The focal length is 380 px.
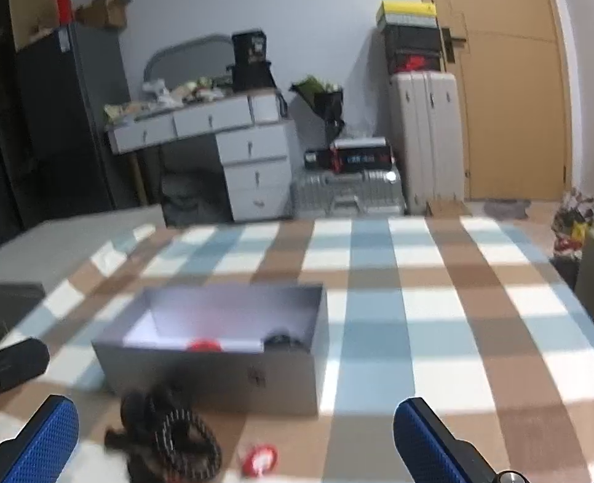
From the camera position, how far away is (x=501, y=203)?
80.55 inches

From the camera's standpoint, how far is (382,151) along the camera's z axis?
1474mm

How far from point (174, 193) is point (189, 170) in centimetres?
19.6

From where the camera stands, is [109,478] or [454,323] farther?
[454,323]

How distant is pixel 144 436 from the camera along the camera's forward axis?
21.6cm

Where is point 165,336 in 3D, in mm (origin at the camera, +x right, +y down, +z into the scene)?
(-134, 96, 364)

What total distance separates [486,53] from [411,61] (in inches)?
26.15

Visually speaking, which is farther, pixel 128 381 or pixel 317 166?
pixel 317 166

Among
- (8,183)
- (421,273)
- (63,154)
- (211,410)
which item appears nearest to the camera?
(211,410)

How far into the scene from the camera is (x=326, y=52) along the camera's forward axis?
1956 mm

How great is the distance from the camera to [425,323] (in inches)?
13.84

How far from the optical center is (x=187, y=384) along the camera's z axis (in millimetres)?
262

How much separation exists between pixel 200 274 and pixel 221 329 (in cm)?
18.8

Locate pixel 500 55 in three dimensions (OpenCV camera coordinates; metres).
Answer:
(1.217, -1.100, 1.793)

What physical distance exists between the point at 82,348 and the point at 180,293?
5.87 inches

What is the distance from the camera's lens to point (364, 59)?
6.388 feet

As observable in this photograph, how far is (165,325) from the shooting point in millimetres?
360

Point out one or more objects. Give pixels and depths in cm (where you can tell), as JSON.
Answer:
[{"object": "black coil tie", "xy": [188, 444]}, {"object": "red-and-white badge", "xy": [259, 461], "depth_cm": 20.6}]
